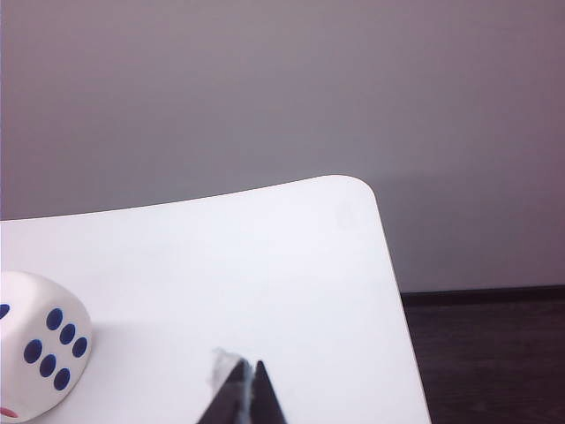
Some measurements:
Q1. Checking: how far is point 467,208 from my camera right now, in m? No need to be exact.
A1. About 0.91 meters.

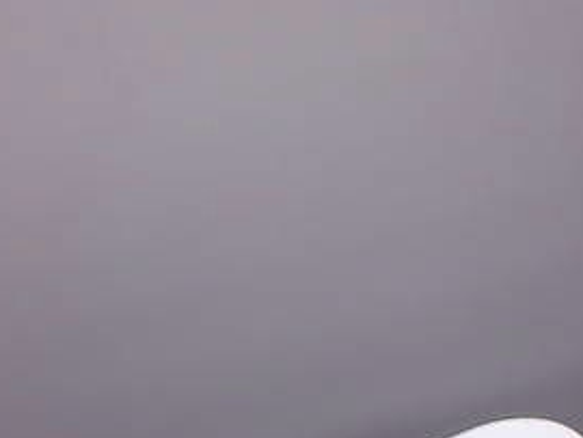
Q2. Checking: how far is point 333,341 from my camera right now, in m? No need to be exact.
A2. About 0.86 meters.

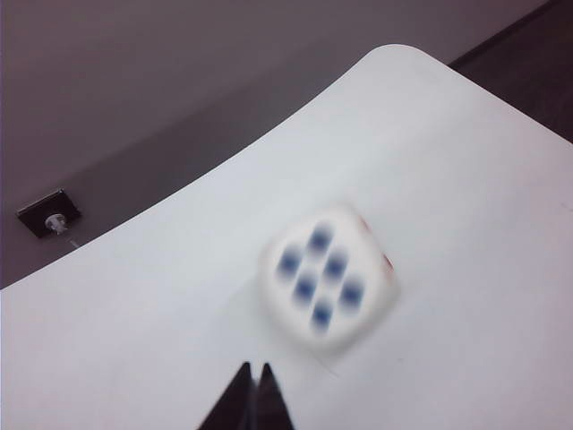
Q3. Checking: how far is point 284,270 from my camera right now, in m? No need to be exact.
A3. About 0.37 meters.

